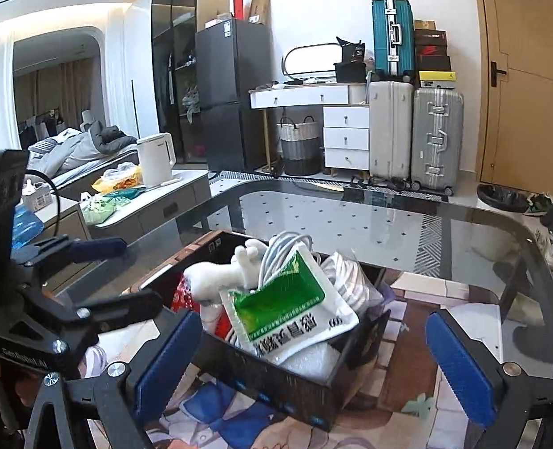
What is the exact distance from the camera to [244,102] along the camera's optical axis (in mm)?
2211

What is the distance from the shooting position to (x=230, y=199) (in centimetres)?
62.8

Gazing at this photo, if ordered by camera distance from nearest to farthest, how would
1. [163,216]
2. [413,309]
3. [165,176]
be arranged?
[413,309] → [163,216] → [165,176]

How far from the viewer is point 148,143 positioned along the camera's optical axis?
1071 millimetres

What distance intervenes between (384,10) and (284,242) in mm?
1973

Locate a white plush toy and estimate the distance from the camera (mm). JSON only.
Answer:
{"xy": [216, 272], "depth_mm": 221}

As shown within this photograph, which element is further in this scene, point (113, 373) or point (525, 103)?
point (525, 103)

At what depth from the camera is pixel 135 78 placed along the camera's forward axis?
2.740 metres

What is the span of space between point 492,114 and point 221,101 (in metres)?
2.323

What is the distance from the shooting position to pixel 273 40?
221.1 centimetres

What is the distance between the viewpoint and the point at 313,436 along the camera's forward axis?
0.500 ft

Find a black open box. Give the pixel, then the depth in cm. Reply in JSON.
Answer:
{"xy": [284, 390], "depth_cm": 14.6}

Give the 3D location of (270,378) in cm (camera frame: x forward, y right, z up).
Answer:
(14.7, -0.6, -9.3)

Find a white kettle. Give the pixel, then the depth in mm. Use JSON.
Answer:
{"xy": [154, 159], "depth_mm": 1109}

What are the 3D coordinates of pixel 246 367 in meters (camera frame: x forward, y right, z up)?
(0.156, -0.022, -0.090)

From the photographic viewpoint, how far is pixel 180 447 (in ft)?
0.482

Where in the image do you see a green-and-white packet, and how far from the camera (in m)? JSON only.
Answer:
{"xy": [297, 319], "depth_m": 0.167}

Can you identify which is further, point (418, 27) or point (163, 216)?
point (418, 27)

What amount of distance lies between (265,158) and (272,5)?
159.8cm

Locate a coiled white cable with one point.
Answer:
(346, 274)

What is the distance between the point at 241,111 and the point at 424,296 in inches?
89.30

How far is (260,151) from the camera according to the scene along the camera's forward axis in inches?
97.91
